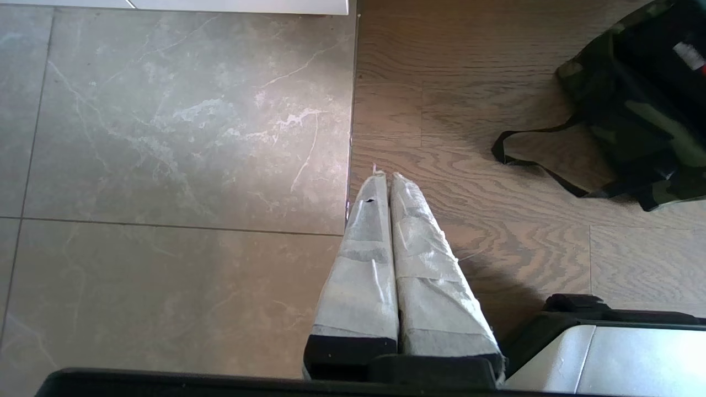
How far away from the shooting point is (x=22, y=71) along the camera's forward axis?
27.30 inches

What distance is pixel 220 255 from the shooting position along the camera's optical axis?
640 mm

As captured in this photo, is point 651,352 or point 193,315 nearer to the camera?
point 651,352

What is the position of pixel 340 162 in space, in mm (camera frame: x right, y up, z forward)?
(-30, 79, 663)

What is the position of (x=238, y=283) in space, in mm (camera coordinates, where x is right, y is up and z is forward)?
(-212, -140, 633)

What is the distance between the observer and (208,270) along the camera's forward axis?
0.636 meters

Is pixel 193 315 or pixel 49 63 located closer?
pixel 193 315

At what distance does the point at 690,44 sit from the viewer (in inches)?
19.82

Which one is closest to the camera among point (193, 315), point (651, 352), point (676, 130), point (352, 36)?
point (651, 352)

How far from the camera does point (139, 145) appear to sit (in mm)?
668

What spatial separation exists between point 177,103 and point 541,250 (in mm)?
736

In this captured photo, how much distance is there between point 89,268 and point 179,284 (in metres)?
0.177

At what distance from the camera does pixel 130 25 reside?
0.701m

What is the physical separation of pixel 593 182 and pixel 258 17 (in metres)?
0.714

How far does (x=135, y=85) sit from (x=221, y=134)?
20.1 cm

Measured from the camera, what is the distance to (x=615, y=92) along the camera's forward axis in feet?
1.796

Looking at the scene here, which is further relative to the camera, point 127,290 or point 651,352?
point 127,290

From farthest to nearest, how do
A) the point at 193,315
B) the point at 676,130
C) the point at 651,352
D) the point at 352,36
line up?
the point at 352,36
the point at 193,315
the point at 676,130
the point at 651,352

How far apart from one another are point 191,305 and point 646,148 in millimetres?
789

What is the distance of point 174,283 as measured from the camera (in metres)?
0.635

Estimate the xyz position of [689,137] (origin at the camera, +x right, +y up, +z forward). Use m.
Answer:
(0.470, 0.096, 0.500)

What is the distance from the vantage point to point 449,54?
0.682 m

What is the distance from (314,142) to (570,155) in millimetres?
477
